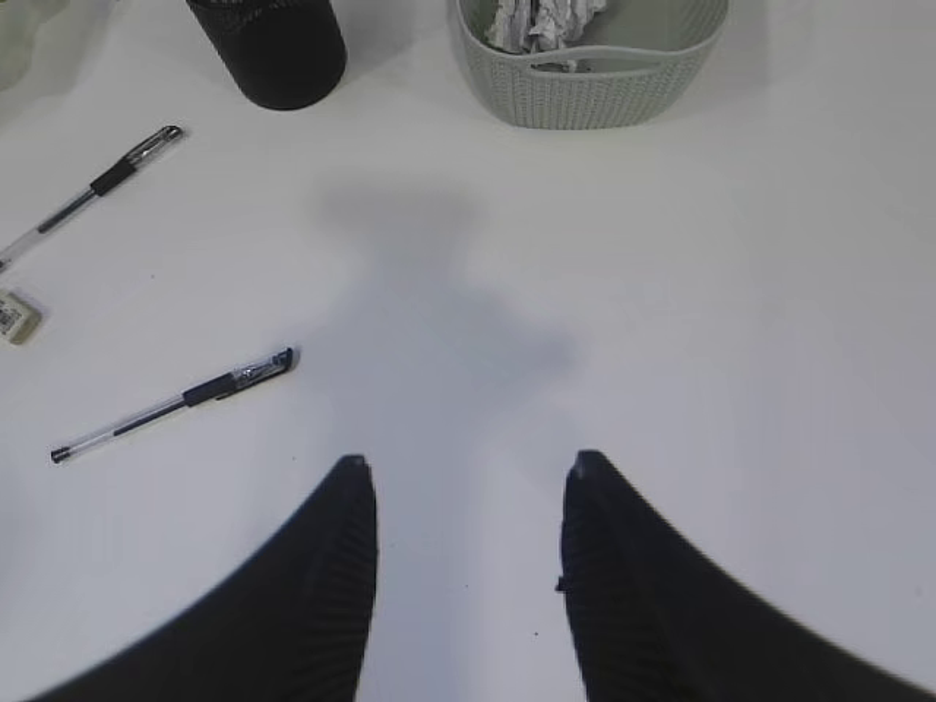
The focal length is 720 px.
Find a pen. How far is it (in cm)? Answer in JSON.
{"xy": [255, 373], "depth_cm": 43.0}
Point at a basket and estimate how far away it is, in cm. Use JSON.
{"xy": [632, 87], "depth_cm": 40.5}
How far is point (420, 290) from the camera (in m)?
0.446
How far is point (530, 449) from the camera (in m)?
0.414
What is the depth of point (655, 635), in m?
0.070
